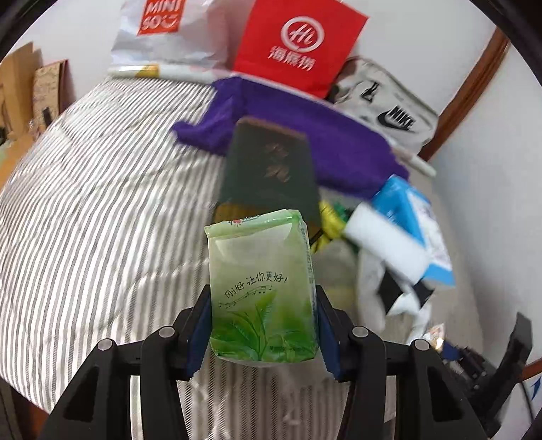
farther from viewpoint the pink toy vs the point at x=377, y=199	Not found
pixel of the dark green box	x=270, y=173
the green tissue pack z distance from camera	9.7 cm
pixel of the striped table cover	x=89, y=219
the point at x=323, y=239 depth estimate	18.4 cm
the point at x=441, y=155 / the point at x=135, y=115 distance	92.3 cm
